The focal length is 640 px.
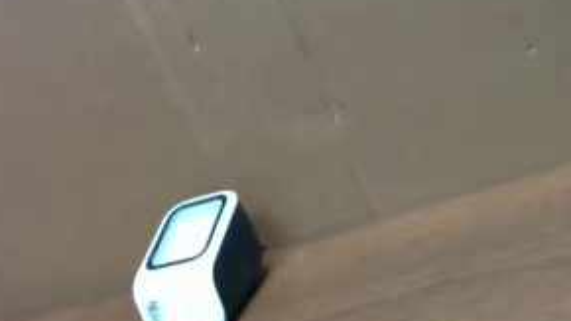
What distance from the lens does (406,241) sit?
1.911 feet

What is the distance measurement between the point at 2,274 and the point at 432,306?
0.597 meters

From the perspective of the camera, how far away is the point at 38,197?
0.779 metres

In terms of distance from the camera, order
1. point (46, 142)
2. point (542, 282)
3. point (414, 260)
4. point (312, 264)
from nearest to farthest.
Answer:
point (542, 282), point (414, 260), point (312, 264), point (46, 142)

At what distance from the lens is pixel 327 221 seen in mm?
679

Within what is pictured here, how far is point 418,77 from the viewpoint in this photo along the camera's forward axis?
592 mm

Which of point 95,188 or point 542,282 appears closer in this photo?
point 542,282

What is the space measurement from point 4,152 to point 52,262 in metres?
0.143

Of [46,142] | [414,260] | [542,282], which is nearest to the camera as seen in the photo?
[542,282]

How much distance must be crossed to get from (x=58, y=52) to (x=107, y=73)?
5.2cm

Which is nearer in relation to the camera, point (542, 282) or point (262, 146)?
point (542, 282)

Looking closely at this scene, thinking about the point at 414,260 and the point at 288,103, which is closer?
the point at 414,260

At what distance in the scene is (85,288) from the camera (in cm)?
81.6

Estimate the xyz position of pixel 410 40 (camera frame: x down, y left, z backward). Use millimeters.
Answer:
(-108, -115, -582)

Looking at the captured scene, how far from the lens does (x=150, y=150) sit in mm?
708

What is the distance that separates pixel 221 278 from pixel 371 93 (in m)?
0.220

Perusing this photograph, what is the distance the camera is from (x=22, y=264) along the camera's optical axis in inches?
32.71

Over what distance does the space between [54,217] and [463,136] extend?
0.479m

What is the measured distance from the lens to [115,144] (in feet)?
2.355

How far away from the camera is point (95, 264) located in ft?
2.613

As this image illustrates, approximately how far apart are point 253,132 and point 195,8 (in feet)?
0.416

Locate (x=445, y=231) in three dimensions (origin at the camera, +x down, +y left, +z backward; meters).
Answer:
(0.064, -0.146, -0.565)

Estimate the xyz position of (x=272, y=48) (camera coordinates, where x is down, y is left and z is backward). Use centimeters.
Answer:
(-10.4, 0.9, -62.3)
